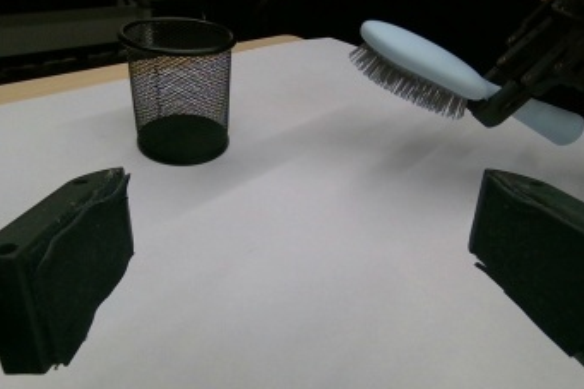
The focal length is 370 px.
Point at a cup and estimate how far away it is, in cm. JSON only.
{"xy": [185, 122], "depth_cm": 29.6}
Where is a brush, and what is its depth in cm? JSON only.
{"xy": [401, 60], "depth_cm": 28.6}
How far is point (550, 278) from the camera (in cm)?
7.6
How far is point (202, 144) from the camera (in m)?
0.32
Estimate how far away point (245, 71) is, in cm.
50.6
